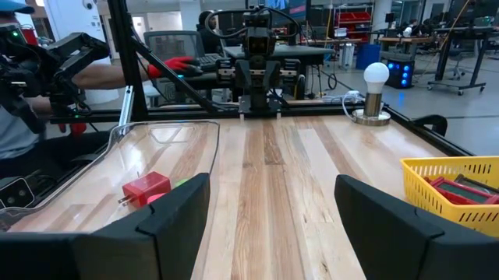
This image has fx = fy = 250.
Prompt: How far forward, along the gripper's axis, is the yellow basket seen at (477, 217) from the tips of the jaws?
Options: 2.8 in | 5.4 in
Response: 5.4 in

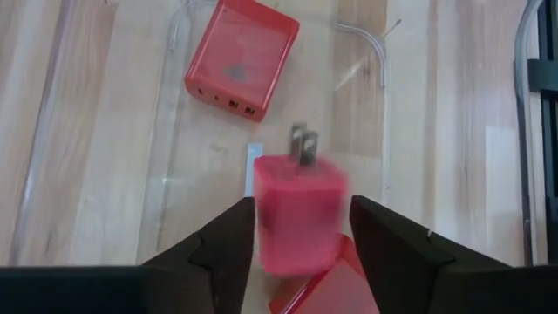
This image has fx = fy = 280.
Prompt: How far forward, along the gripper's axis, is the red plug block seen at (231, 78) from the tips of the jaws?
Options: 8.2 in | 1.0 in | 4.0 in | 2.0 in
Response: 2.0 in

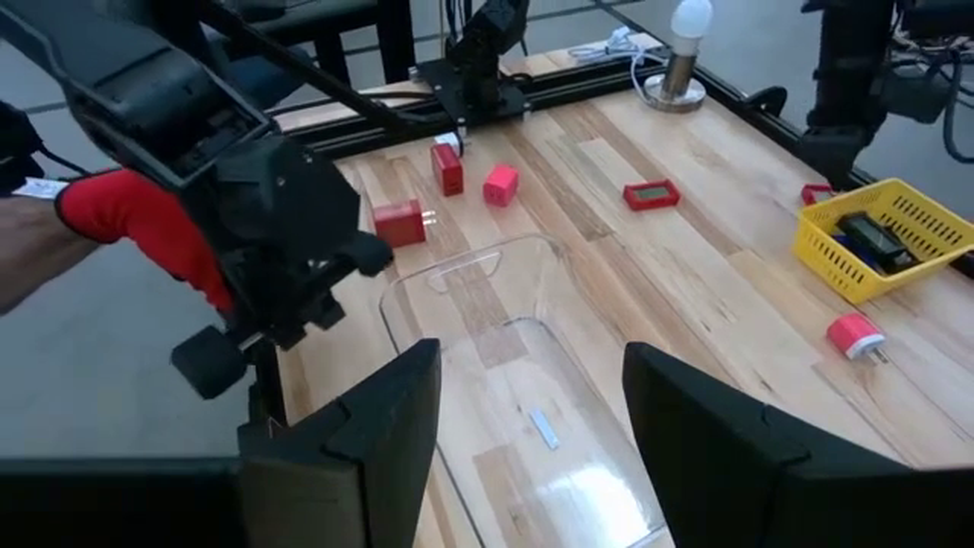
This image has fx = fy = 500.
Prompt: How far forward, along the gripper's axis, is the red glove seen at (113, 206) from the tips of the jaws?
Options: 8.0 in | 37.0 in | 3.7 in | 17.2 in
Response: 8.0 in

